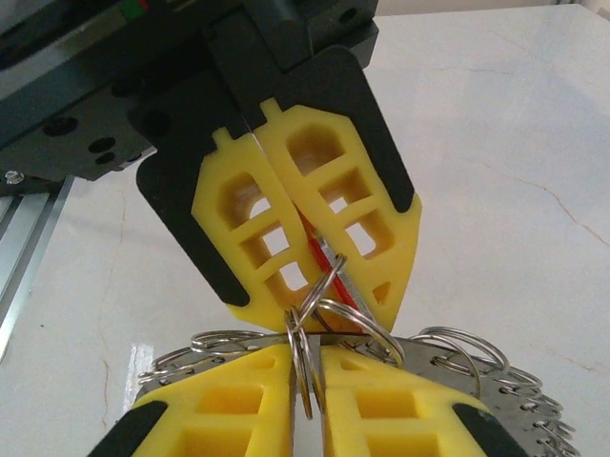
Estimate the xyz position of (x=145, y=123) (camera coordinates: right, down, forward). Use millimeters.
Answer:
(-33, -22, 77)

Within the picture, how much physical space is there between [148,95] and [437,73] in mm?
451

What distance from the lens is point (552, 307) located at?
243 millimetres

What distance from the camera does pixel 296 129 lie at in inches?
3.06

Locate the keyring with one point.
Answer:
(477, 367)

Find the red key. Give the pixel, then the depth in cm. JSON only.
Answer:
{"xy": [317, 252], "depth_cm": 8.5}

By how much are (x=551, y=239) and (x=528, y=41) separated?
0.37 metres

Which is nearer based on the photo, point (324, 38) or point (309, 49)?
point (309, 49)

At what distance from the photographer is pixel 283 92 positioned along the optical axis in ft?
0.25

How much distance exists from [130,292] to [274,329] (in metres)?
0.20

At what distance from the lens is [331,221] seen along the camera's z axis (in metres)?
0.08

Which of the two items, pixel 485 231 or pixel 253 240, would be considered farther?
pixel 485 231

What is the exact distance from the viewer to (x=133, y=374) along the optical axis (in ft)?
0.72

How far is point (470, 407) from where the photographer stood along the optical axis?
6.3 cm

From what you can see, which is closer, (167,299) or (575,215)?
(167,299)

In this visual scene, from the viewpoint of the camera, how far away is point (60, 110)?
7.1 cm

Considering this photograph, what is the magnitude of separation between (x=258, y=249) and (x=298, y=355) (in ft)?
0.09

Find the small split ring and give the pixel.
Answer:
(303, 367)

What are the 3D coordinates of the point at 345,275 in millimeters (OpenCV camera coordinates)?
(10, 11, 87)

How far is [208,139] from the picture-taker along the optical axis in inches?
3.03
